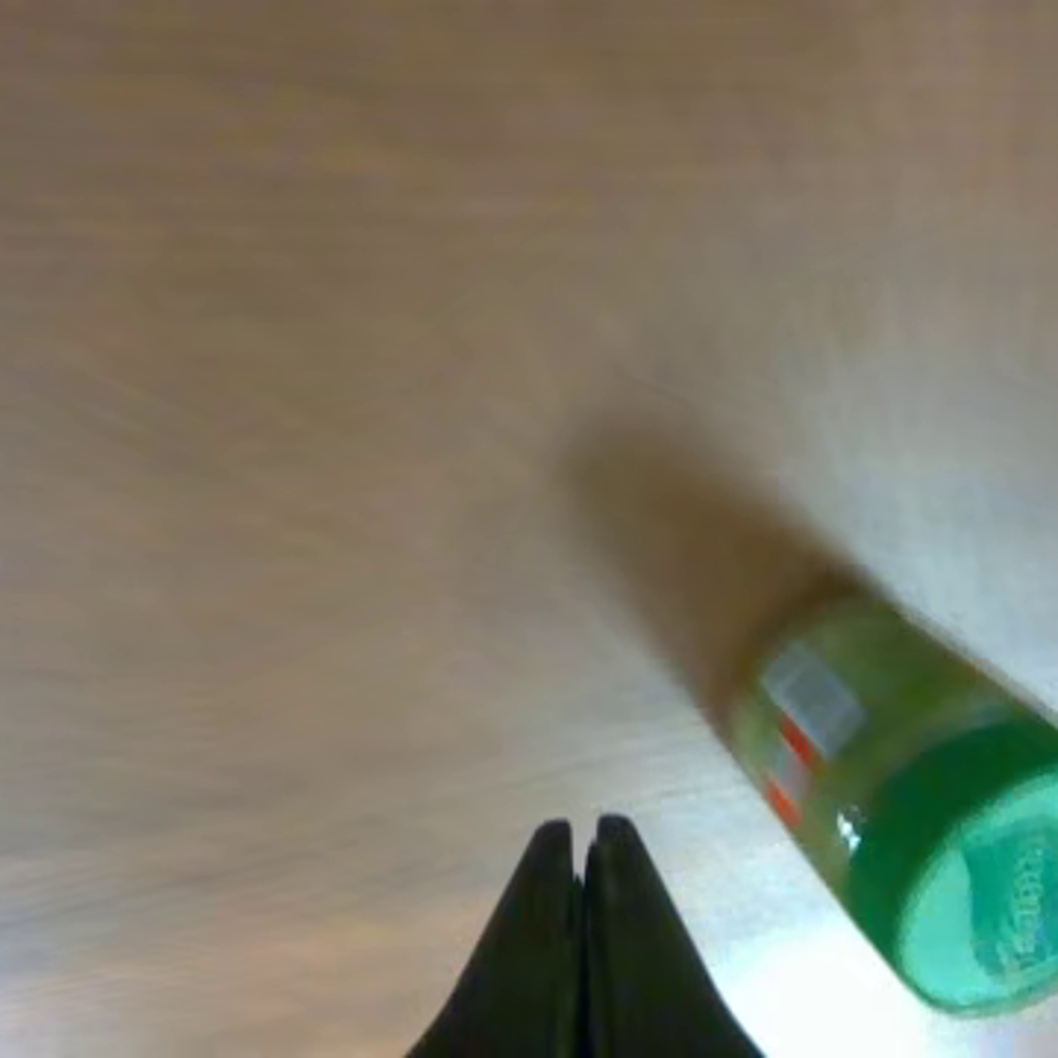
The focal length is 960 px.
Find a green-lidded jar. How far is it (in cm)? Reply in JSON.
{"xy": [974, 827], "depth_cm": 18.9}
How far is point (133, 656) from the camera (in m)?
0.21
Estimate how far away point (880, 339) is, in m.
0.24
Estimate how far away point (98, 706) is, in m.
0.21
